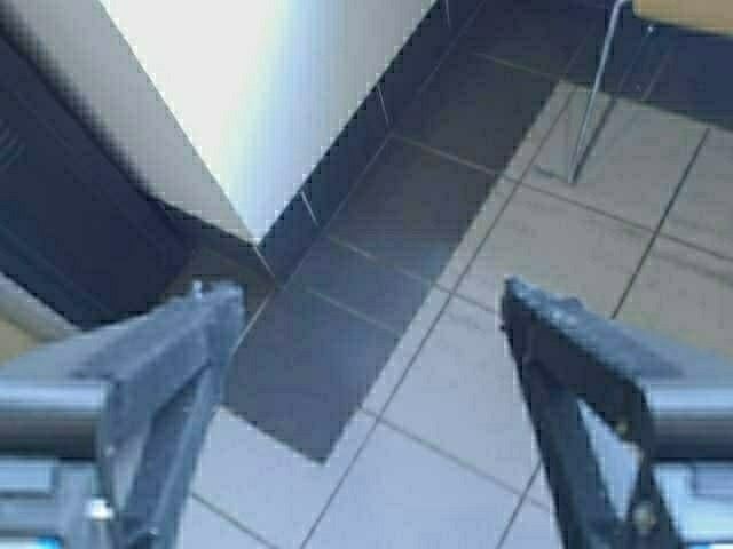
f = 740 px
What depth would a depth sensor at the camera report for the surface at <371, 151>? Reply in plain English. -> Looking through the camera, the surface at <371, 151> is about 5.0 ft away.
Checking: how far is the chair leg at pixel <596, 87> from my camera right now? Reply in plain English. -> In camera coordinates, the chair leg at pixel <596, 87> has a depth of 4.4 ft.
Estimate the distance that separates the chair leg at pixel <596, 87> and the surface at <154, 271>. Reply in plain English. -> Measured point to point, the chair leg at pixel <596, 87> and the surface at <154, 271> are 3.0 ft apart.
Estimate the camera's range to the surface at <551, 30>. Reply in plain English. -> Judging by eye, the surface at <551, 30> is 5.3 ft from the camera.
